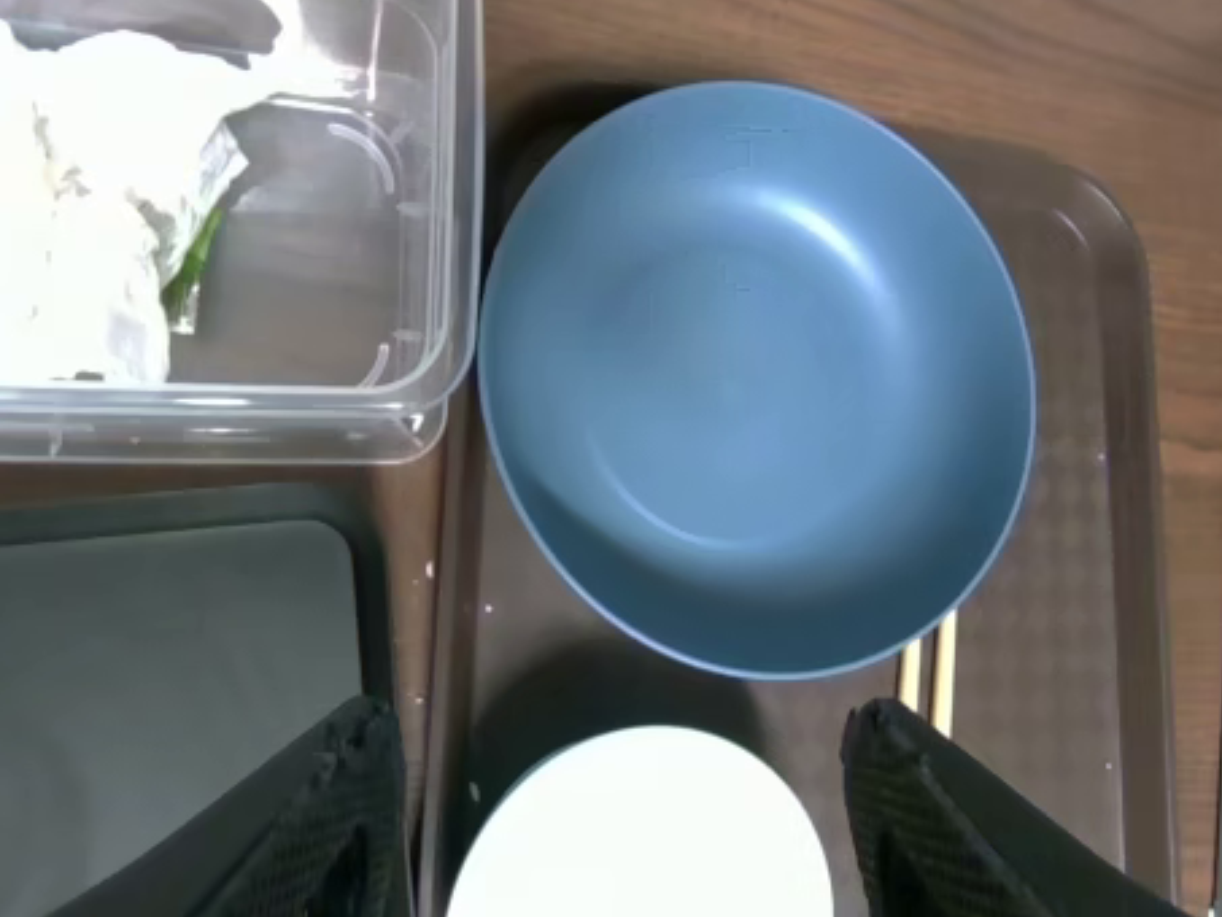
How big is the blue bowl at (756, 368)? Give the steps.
Physical span ≈ 20.0 cm
Edges: (758, 84), (758, 675)
Apparent span = 675 - 84 = 591 px
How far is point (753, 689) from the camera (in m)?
0.324
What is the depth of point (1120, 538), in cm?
37.8
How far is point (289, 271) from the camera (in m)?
0.299
